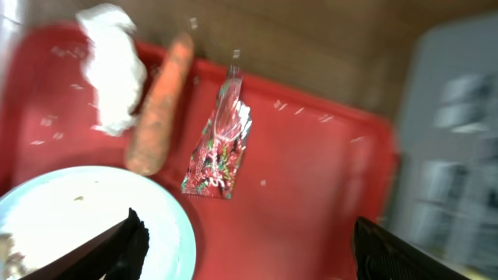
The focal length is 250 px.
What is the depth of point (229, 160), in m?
0.267
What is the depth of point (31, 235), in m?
0.226
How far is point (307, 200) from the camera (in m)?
0.308
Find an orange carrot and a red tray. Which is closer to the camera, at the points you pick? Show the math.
Orange carrot: at (149, 145), depth ≈ 21.7 cm
Red tray: at (274, 233), depth ≈ 30.1 cm
Depths: 21.7 < 30.1
Closer: orange carrot
